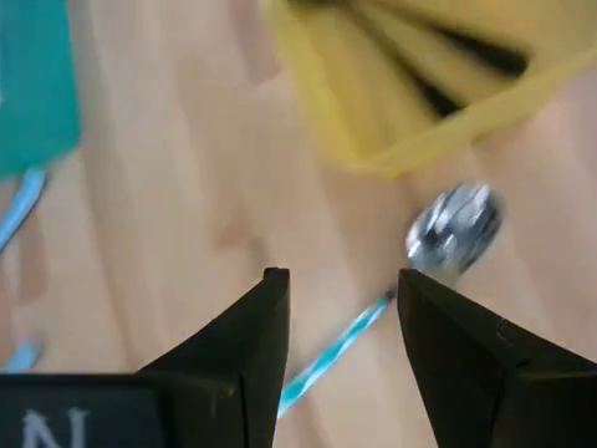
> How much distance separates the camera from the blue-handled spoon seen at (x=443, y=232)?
It's 19.9cm away.
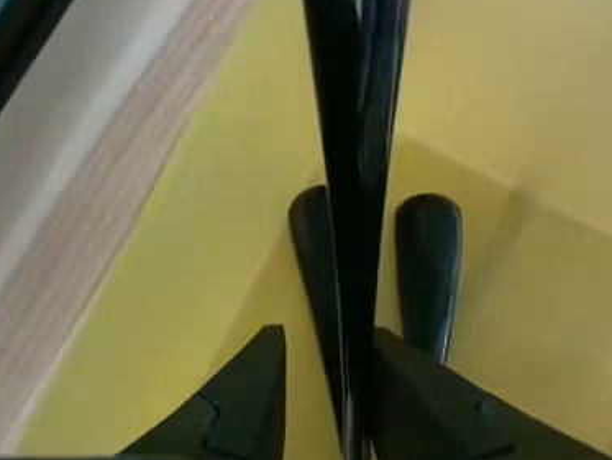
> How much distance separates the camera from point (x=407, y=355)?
It's 9.0cm away.
